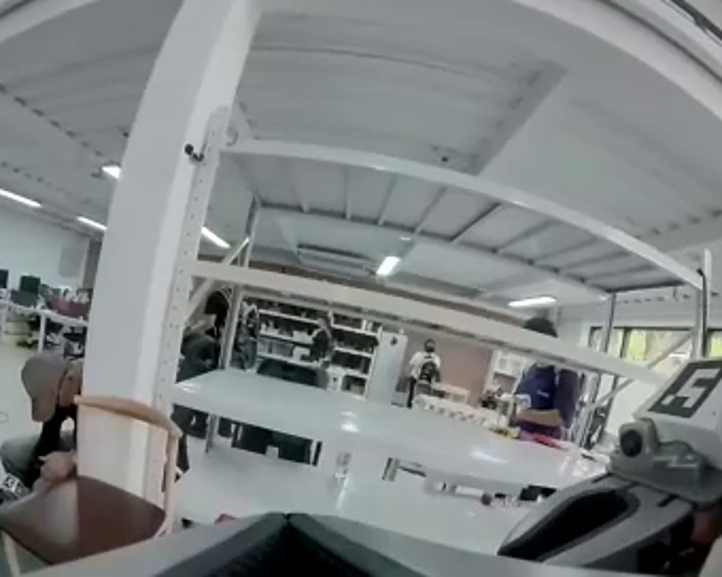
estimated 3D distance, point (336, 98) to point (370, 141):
1.8 ft
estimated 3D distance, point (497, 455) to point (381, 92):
7.1 ft
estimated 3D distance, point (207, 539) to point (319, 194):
4.4 ft
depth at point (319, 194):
4.4 ft
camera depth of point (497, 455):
3.4 ft
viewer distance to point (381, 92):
6.8 ft
